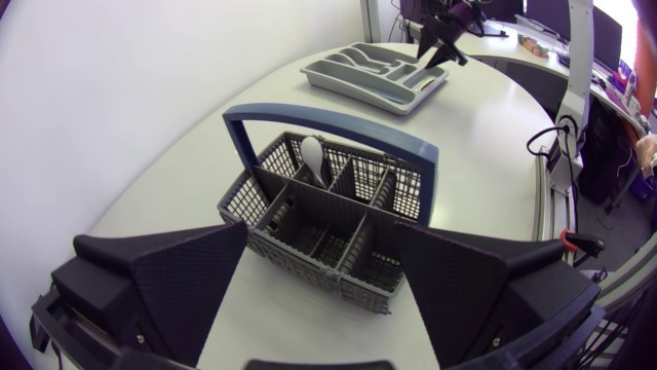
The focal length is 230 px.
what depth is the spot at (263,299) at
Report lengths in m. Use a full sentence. The depth of the spot at (263,299) is 0.28 metres.
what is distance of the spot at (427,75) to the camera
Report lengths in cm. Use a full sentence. The depth of the spot at (427,75) is 61 centimetres.
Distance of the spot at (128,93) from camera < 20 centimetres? Nope
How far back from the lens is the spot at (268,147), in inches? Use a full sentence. From the lens, the spot at (268,147) is about 13 inches away.
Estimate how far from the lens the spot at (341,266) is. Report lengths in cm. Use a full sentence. The estimated depth of the spot at (341,266) from the camera is 20 centimetres.
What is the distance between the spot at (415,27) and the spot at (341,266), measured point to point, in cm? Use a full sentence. The estimated distance from the spot at (341,266) to the spot at (415,27) is 137 centimetres.
